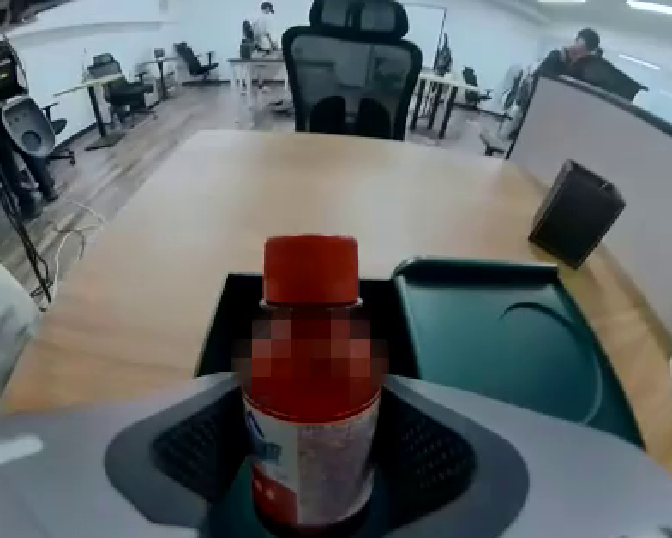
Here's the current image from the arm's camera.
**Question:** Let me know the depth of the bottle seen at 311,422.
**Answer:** about 71 millimetres

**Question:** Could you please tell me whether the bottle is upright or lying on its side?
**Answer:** The bottle is upright.

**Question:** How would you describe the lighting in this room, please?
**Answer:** Bright, even indoor lighting

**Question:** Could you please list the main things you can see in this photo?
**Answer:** There is a bottle held between gripper jaws, a green tray, a dark box-shaped object, desks, office chairs and a few people in the background.

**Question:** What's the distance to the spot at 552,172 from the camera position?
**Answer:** about 486 millimetres

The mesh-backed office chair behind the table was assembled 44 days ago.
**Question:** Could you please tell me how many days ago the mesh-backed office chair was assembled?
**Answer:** 44 days ago

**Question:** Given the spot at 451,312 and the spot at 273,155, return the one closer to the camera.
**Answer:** the spot at 451,312

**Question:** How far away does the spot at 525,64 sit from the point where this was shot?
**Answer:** about 4254 millimetres

